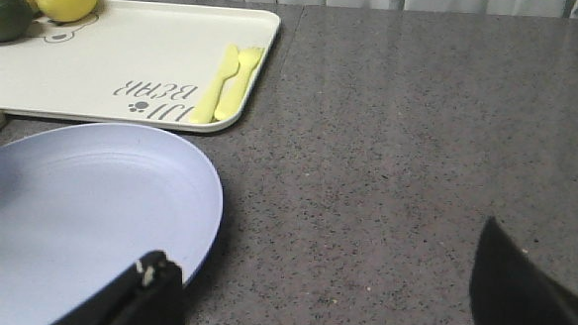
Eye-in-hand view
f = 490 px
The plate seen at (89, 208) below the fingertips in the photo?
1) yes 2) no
2) no
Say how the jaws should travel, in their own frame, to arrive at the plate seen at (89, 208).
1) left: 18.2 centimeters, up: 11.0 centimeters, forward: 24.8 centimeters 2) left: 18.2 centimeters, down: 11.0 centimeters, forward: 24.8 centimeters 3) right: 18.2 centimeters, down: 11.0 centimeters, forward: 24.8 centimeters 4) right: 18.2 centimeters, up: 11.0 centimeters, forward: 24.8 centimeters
2) left: 18.2 centimeters, down: 11.0 centimeters, forward: 24.8 centimeters
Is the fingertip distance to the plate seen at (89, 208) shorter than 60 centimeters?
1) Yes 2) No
1) Yes
